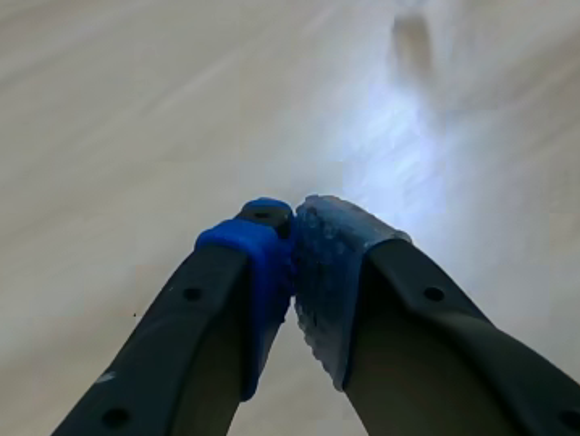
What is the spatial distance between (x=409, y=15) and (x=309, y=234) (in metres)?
0.230

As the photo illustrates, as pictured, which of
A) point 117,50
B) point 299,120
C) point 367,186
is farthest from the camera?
point 117,50

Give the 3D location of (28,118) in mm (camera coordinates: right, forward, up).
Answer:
(-126, 297, 48)

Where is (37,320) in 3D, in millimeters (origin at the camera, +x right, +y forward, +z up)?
(-98, 241, -40)

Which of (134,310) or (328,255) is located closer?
(328,255)

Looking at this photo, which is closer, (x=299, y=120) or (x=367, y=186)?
(x=367, y=186)

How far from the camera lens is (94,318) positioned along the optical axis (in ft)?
0.789

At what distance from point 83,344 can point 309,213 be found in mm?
151

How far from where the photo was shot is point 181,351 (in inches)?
3.03

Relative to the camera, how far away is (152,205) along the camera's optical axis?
10.49 inches

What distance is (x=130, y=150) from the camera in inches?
11.13

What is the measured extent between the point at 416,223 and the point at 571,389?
0.600ft

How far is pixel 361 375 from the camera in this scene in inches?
4.16

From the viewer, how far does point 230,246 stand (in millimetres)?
105

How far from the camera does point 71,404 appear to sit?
22.4cm

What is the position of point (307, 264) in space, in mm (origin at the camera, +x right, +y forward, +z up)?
(3, 118, -8)

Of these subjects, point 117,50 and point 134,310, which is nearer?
point 134,310

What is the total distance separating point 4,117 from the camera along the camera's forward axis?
29.9 cm

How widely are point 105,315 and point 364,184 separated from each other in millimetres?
116

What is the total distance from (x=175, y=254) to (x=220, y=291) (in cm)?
16.7

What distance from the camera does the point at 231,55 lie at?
309 mm

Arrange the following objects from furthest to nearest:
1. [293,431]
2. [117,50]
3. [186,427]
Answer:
[117,50] → [293,431] → [186,427]

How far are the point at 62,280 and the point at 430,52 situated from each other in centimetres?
19.4
